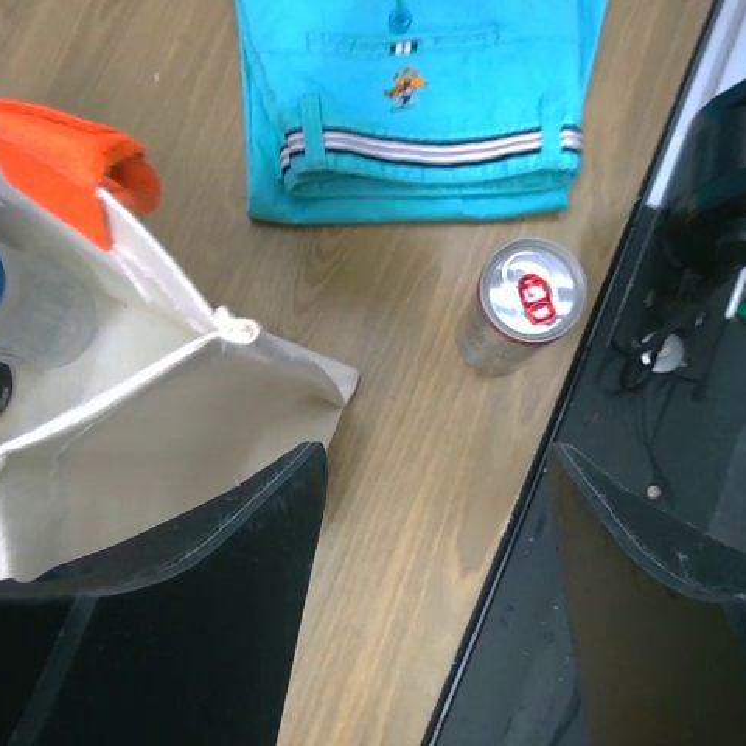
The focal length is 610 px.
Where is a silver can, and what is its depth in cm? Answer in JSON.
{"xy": [530, 299], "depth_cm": 29.2}
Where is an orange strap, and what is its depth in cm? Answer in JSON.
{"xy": [50, 154], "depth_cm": 16.3}
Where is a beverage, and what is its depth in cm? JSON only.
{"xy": [27, 314], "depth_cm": 33.4}
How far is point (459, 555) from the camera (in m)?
0.407
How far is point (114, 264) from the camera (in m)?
0.204
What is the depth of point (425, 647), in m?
0.399
